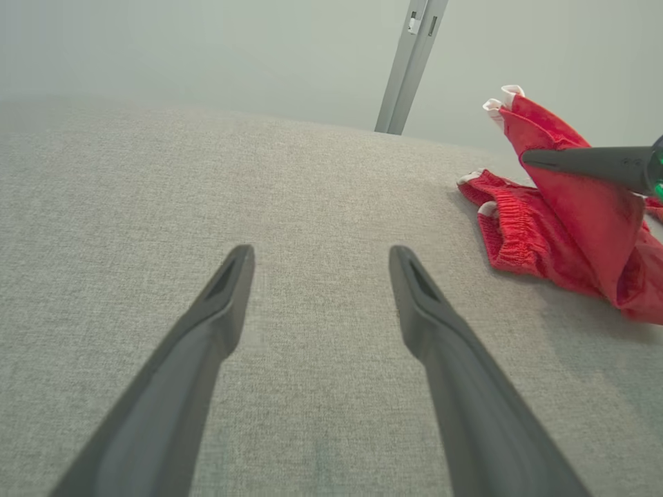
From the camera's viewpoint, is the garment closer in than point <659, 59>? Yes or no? yes
